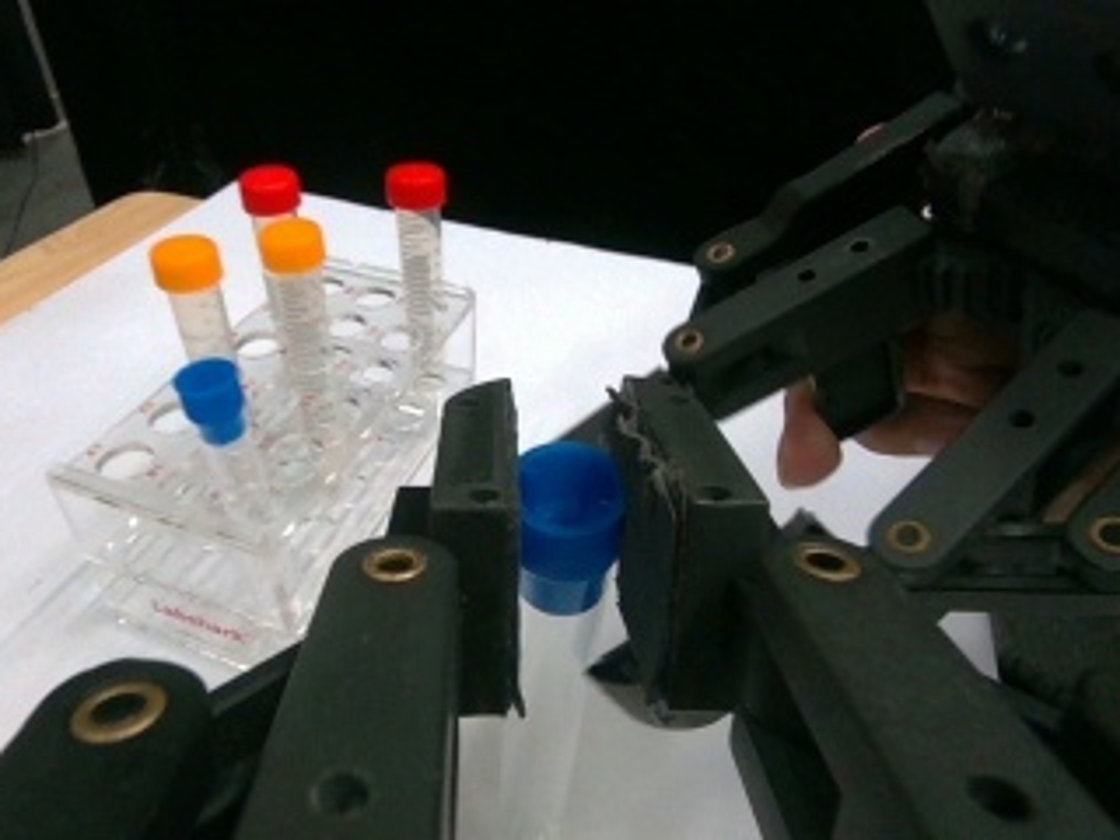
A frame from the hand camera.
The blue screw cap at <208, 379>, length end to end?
That's around 22 millimetres.
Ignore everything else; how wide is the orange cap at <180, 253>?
That'd be about 21 millimetres.
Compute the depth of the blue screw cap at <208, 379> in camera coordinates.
That's 194 millimetres.
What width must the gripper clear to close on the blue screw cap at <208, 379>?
15 millimetres
